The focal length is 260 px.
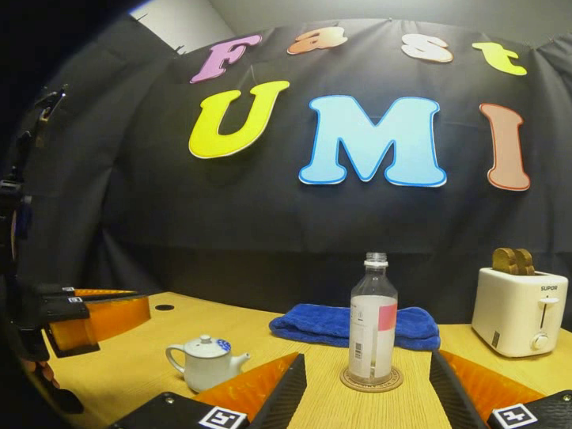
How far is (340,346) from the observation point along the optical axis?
1.191 feet

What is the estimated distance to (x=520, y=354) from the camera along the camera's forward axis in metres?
0.190

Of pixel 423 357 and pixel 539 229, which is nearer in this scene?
pixel 423 357

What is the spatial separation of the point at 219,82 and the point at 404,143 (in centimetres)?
71.4

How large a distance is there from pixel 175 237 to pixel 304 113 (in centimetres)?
53.2

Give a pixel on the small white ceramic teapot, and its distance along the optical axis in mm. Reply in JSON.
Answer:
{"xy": [205, 360], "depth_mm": 217}

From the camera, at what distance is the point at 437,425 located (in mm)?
122

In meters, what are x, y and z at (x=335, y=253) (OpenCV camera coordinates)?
(0.106, 0.097, 0.537)

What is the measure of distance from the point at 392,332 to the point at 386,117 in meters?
0.564

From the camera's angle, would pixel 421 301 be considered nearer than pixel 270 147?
Yes

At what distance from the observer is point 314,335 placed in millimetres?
394

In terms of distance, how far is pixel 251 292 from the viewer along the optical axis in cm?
60.4

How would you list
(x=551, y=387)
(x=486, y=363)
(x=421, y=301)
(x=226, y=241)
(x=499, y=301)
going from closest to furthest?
1. (x=551, y=387)
2. (x=486, y=363)
3. (x=499, y=301)
4. (x=421, y=301)
5. (x=226, y=241)

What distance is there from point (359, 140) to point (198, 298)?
0.646 metres

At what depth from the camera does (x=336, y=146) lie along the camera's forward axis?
22.96 inches

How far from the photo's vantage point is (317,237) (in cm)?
55.5

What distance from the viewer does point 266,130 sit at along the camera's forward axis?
2.171ft

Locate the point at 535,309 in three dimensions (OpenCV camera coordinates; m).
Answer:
(0.336, 0.144, 0.194)

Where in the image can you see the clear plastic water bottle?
[372,320]
